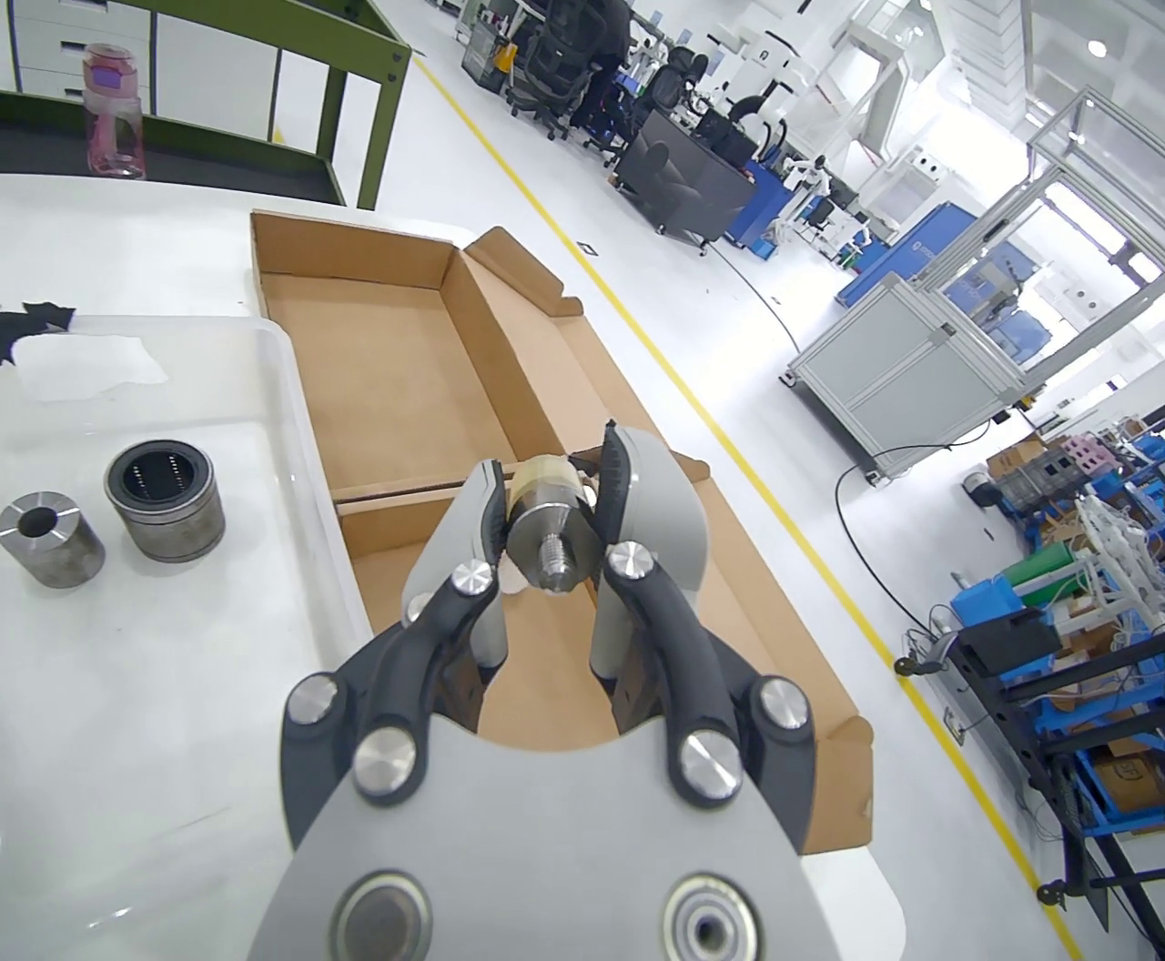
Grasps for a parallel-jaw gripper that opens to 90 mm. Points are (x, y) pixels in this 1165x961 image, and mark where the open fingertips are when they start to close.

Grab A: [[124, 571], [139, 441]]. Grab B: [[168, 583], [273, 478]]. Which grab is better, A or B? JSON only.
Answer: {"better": "A", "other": "slips"}

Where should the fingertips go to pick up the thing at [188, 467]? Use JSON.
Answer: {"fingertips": [[95, 520], [236, 480]]}

